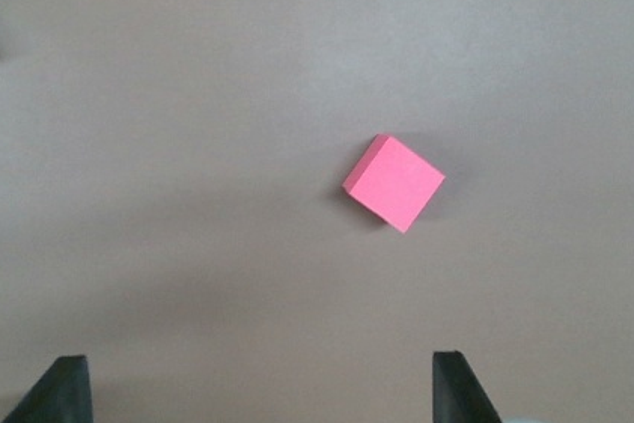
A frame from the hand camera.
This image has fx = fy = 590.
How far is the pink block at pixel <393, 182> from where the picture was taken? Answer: Approximately 49.0 centimeters.
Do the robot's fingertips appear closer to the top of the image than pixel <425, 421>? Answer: Yes.
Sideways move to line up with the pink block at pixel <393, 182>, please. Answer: Right: 9.1 centimeters.
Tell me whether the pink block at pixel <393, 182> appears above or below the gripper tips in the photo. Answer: Above.
